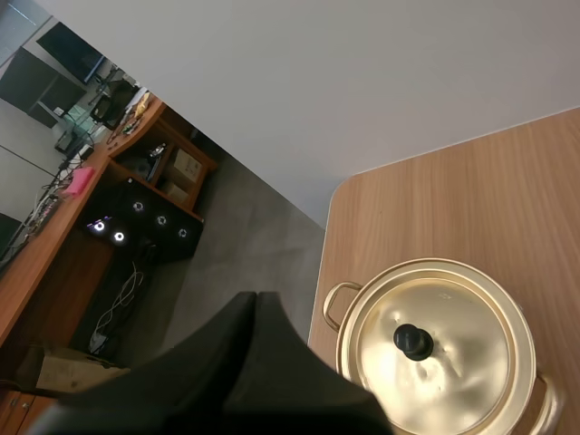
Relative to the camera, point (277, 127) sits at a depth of 0.51 m.
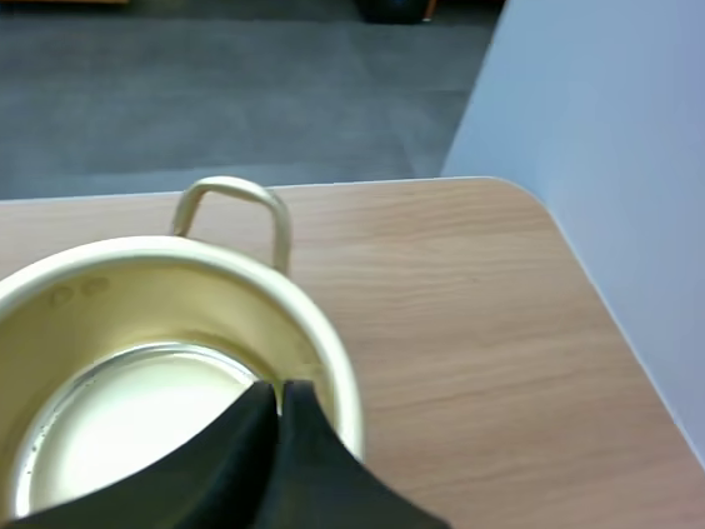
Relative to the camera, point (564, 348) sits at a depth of 0.30 m.
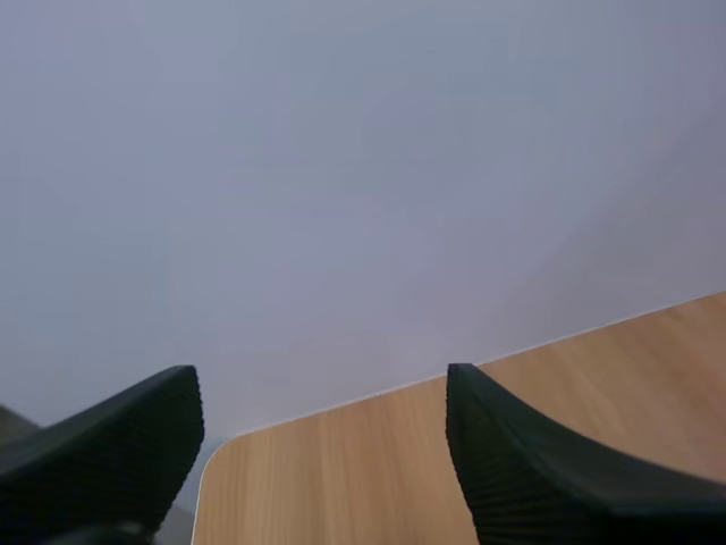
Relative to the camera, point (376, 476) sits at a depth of 0.44 m.
